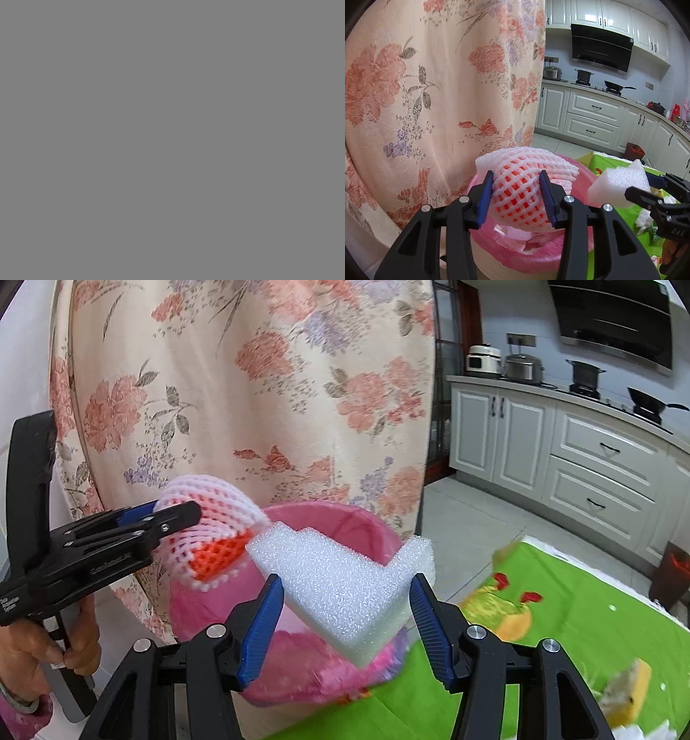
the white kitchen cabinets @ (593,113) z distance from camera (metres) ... 1.436
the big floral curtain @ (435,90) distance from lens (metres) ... 0.184
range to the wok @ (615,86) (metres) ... 1.310
